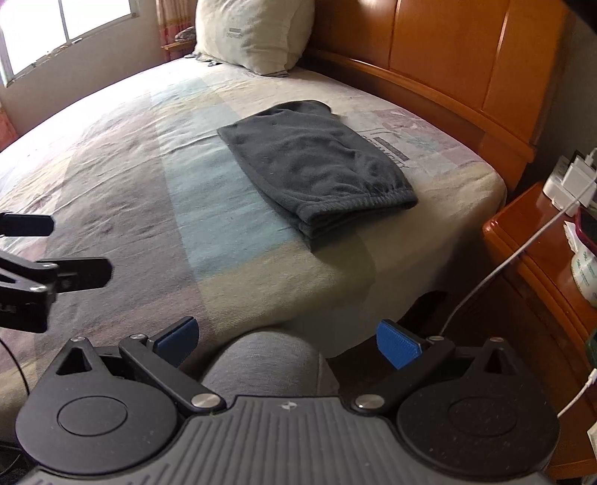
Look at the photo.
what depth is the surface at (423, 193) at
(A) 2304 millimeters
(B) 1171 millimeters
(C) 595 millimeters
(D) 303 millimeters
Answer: (D) 303 millimeters
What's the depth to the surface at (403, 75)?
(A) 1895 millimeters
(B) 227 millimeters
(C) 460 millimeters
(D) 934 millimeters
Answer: (C) 460 millimeters
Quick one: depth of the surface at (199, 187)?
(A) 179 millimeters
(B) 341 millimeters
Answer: (B) 341 millimeters
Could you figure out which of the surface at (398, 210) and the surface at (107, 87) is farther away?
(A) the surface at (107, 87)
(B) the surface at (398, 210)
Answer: (A) the surface at (107, 87)
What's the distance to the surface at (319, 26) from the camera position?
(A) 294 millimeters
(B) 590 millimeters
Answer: (B) 590 millimeters
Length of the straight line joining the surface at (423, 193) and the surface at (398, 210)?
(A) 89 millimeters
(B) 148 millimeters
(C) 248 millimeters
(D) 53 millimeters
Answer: (D) 53 millimeters
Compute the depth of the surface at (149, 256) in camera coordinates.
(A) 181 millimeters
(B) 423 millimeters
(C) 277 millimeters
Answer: (C) 277 millimeters
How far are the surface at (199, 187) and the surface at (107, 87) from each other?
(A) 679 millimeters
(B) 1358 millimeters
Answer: (B) 1358 millimeters
